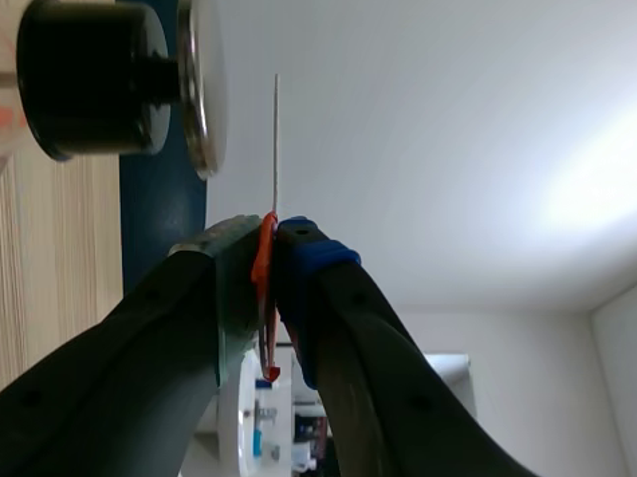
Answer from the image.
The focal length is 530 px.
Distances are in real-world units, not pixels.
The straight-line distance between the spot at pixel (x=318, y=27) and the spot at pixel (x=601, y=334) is 7.3 ft.
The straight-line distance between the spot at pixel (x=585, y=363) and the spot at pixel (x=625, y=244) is 2.9 ft.
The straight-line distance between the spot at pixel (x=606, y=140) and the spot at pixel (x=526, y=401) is 5.0 ft.
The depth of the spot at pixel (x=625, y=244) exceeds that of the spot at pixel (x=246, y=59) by 2.6 ft.
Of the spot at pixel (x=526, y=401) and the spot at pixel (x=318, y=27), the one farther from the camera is the spot at pixel (x=526, y=401).
